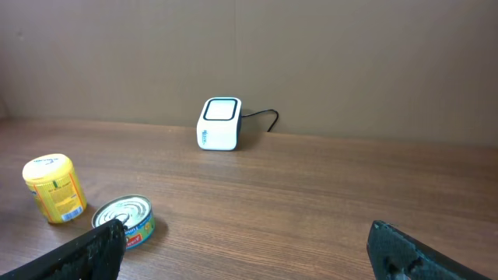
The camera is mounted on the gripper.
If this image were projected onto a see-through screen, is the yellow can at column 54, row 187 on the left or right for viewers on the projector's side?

left

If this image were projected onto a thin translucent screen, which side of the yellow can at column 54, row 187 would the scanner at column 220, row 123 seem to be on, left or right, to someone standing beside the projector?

right

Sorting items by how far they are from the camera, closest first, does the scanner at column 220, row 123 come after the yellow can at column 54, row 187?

yes

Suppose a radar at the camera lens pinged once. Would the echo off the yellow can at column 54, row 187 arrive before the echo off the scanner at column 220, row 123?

yes

